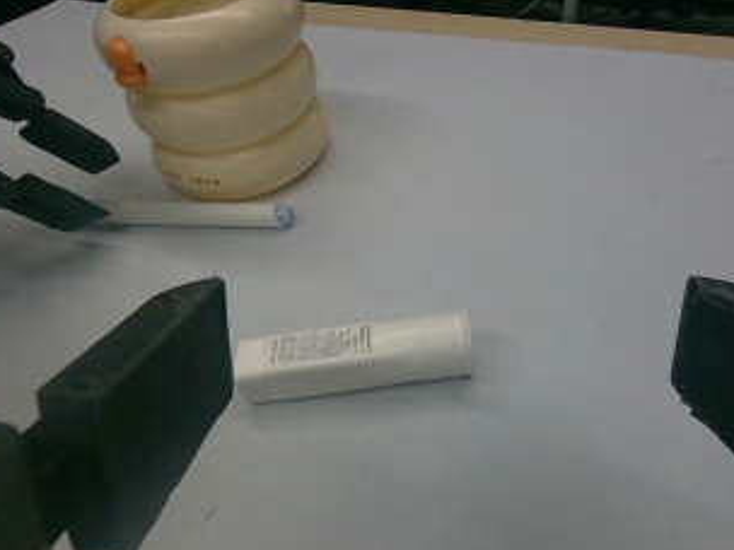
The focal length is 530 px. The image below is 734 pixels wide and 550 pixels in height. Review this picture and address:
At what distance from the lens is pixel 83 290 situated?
26.6 centimetres

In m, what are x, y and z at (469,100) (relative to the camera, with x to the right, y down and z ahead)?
(0.068, -0.116, 0.343)

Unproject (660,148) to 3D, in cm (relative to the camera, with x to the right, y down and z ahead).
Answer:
(16.4, -7.1, 28.0)

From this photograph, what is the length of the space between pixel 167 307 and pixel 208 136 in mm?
199

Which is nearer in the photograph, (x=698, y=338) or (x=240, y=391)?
(x=698, y=338)

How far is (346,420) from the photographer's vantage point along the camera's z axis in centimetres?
19.7

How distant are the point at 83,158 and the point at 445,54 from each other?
0.258 meters

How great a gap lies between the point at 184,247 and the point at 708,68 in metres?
0.347

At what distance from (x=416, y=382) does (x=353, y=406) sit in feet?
0.084

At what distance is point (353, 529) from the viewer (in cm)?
17.0

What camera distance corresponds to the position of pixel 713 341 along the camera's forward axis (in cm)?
8.0

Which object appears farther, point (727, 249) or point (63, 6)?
point (63, 6)

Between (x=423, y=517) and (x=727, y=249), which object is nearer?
(x=423, y=517)

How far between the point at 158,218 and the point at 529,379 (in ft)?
0.687

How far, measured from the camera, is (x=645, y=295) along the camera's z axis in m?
0.215

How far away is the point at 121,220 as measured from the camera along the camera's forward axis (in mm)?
293

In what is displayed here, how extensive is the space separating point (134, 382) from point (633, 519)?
0.516ft

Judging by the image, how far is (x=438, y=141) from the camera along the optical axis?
0.314 meters

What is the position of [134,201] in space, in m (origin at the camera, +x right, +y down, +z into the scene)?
(-0.126, -0.040, 0.294)

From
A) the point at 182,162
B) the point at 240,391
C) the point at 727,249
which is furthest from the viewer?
the point at 182,162

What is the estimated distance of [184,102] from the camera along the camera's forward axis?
0.252m

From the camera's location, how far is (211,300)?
8.7cm

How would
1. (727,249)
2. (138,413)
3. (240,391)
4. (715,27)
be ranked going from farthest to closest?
(715,27)
(727,249)
(240,391)
(138,413)
